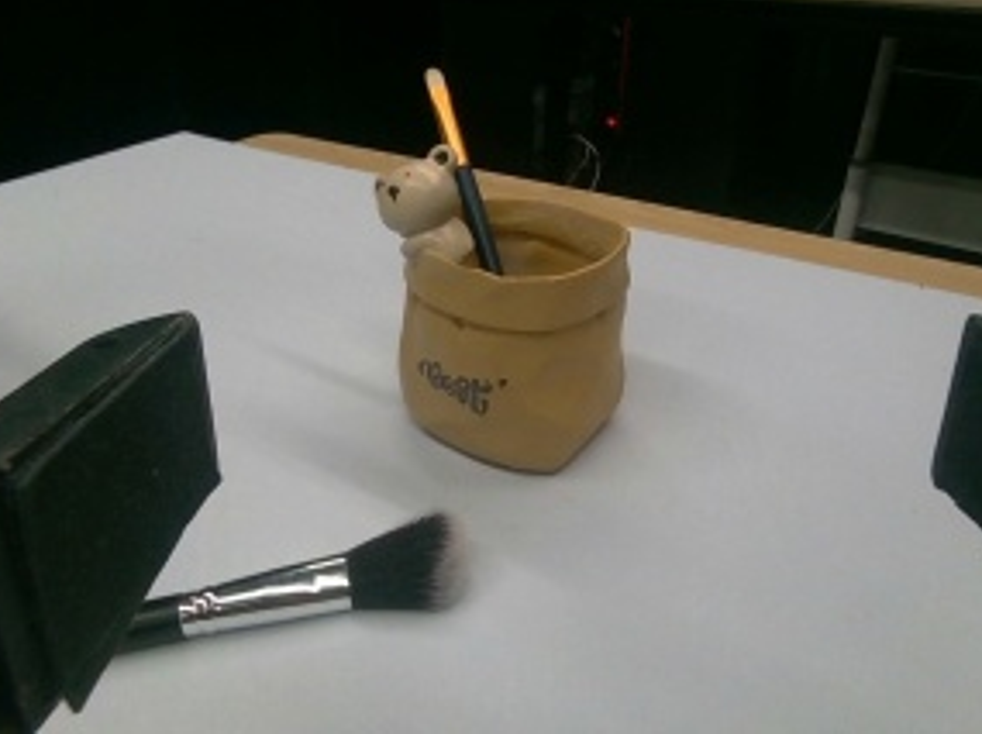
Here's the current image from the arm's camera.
> I'd like the distance from the camera to the black makeup brush @ (397, 573).
21 cm.
> Give your best guess for how wide the tan sack-shaped pot is.
7 cm.
